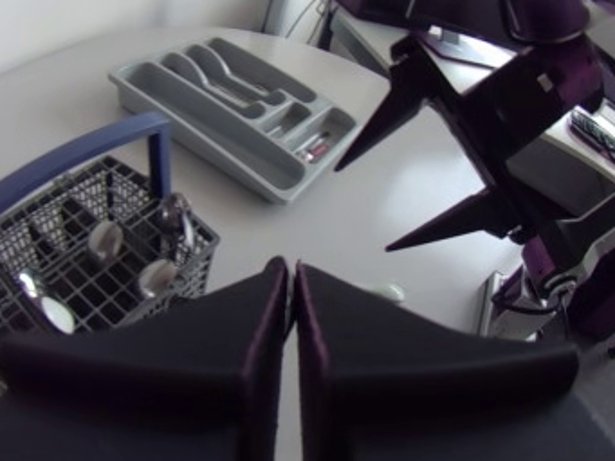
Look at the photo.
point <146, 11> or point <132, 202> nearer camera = point <132, 202>
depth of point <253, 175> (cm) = 52.7
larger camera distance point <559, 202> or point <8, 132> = point <559, 202>
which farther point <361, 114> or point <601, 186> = point <601, 186>
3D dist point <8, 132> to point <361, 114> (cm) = 66.1
